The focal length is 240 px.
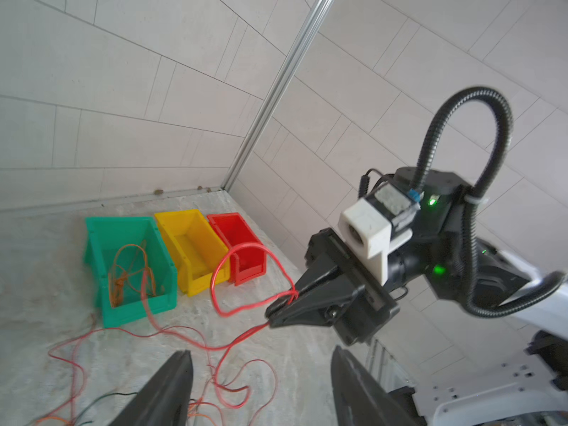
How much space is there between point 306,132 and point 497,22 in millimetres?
451

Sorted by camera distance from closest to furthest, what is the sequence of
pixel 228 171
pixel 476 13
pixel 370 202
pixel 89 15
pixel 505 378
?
pixel 370 202 < pixel 89 15 < pixel 505 378 < pixel 476 13 < pixel 228 171

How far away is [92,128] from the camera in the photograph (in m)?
0.440

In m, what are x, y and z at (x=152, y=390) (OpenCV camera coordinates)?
(-0.039, 0.049, 0.065)

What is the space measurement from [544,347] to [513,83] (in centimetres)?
48.9

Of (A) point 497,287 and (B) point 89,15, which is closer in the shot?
(A) point 497,287

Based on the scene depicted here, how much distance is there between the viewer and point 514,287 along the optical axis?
0.802 ft

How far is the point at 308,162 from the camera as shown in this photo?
777 millimetres

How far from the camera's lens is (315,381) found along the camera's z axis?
524 millimetres

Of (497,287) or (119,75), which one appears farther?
(119,75)

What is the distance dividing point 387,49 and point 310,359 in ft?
2.438

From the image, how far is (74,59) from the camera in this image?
357 mm

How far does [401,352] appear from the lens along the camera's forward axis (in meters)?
0.738

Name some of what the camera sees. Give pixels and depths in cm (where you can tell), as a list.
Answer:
- green bin [124,222]: 43.3 cm
- red bin [238,235]: 66.7 cm
- red cable [213,291]
- yellow bin [189,239]: 58.8 cm

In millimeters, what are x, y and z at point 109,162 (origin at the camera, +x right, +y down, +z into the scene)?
(-396, -108, 510)

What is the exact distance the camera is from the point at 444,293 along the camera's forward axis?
9.81 inches

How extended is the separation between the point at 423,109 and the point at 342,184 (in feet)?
0.849

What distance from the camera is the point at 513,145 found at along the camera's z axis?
58.2 cm
